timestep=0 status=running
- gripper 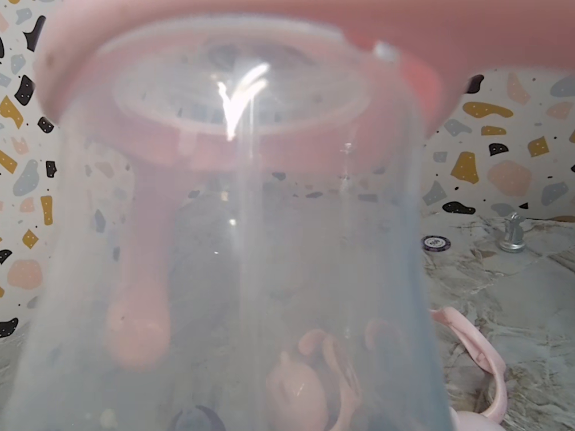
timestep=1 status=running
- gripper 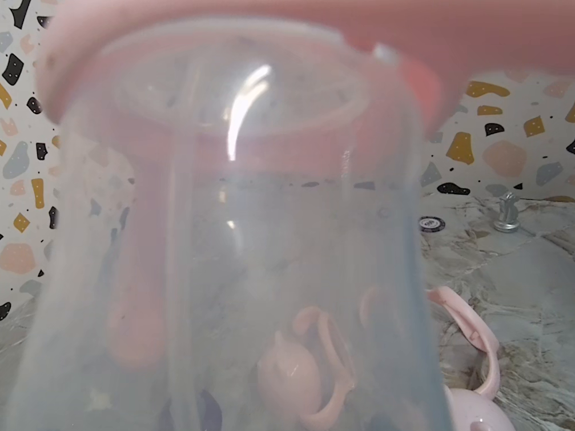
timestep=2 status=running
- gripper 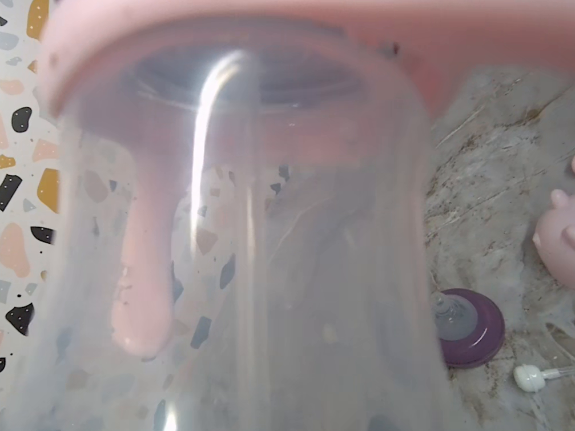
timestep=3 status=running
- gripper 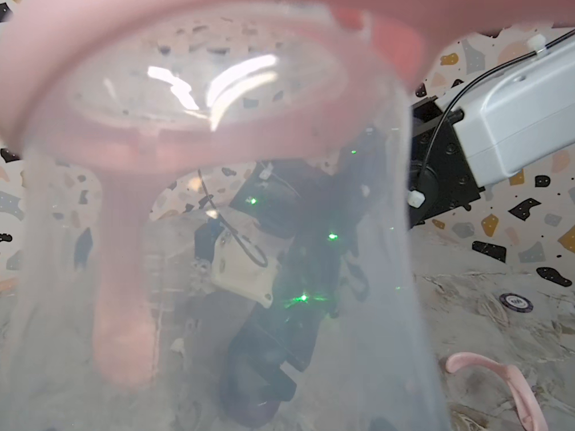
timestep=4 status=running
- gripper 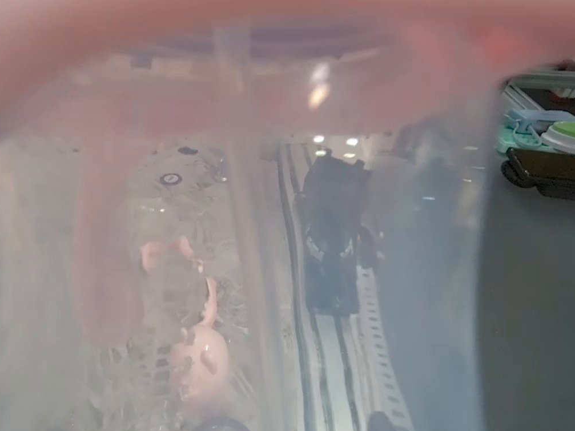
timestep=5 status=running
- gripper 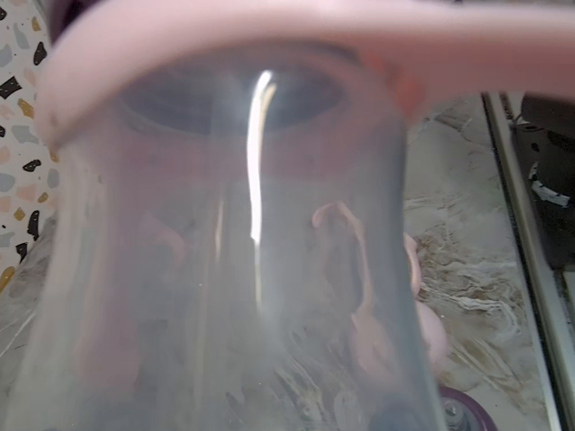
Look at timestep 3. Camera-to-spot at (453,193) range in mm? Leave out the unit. 295
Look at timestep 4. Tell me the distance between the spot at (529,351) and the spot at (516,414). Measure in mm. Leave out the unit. 86
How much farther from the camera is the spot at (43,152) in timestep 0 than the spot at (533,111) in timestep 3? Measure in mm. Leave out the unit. 310
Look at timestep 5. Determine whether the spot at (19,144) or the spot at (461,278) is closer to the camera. spot at (461,278)
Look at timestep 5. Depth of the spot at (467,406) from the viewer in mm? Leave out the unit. 352
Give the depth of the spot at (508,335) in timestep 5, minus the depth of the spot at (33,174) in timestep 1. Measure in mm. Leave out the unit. -189
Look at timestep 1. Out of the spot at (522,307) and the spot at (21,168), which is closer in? spot at (522,307)
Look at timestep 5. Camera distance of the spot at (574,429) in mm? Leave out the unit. 342
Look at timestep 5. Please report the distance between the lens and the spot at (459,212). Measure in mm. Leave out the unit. 494
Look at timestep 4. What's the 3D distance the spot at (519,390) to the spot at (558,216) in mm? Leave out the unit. 355
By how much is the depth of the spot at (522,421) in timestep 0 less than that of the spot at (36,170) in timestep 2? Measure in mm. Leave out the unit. 116
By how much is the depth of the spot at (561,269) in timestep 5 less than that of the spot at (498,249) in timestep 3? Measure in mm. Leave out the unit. 387
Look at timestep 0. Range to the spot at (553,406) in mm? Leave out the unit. 399
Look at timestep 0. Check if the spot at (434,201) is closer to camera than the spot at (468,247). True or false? false
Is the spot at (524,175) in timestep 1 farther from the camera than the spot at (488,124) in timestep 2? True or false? true
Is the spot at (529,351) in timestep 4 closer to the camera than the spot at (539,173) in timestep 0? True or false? true
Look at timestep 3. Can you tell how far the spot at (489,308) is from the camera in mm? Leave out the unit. 638
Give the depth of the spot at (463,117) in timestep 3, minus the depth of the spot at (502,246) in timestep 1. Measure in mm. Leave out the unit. -286
